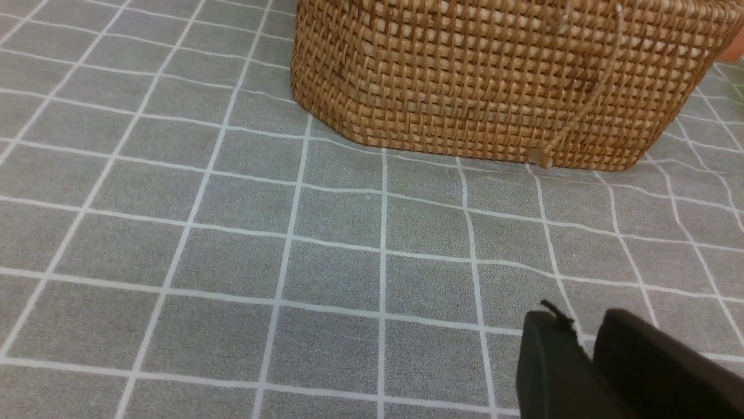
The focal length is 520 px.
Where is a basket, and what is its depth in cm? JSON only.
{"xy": [494, 75], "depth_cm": 30.1}
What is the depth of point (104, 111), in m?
0.310
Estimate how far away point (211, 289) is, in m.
0.239
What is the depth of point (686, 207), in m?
0.351
